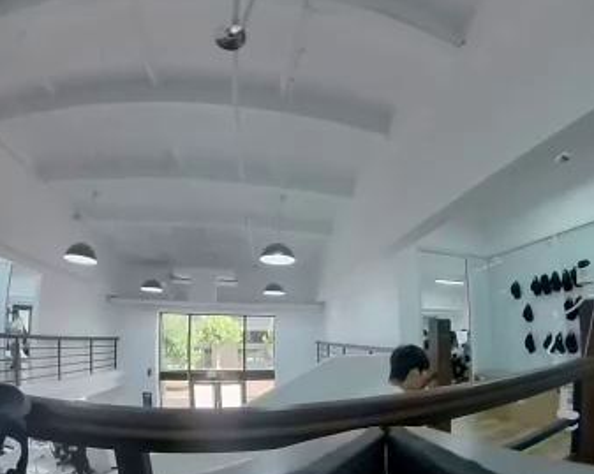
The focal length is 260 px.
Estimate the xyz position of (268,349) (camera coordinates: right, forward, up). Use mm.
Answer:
(-738, 5863, -2521)

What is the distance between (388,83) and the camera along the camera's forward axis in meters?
2.708

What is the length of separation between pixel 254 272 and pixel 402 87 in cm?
484.7

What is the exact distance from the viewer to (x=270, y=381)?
5.626 metres

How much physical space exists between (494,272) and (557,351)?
1580 millimetres

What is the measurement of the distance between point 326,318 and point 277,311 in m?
1.203

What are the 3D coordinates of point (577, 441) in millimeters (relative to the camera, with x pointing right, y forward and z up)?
(1017, 432, -746)

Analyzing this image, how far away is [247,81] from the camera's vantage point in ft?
9.709

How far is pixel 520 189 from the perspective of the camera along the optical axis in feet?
9.119

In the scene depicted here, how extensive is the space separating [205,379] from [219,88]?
569.9cm

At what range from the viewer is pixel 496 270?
3.218 metres

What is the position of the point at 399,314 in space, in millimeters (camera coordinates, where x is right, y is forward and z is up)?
(1208, 2937, -921)

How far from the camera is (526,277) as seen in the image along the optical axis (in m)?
2.641

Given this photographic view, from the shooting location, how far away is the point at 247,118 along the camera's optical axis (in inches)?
135.09

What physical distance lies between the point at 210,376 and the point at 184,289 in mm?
2143

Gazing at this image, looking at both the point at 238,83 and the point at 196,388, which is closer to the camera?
the point at 238,83

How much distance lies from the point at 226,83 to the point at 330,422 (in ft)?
11.136

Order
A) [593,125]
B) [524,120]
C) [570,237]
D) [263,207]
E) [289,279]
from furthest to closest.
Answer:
1. [289,279]
2. [263,207]
3. [570,237]
4. [524,120]
5. [593,125]

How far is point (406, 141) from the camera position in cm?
272.2

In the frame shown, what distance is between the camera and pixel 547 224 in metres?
2.416

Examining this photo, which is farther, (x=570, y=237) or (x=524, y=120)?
(x=570, y=237)

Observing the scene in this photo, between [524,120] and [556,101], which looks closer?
[556,101]

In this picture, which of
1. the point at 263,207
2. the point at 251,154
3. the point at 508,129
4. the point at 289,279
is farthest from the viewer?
the point at 289,279
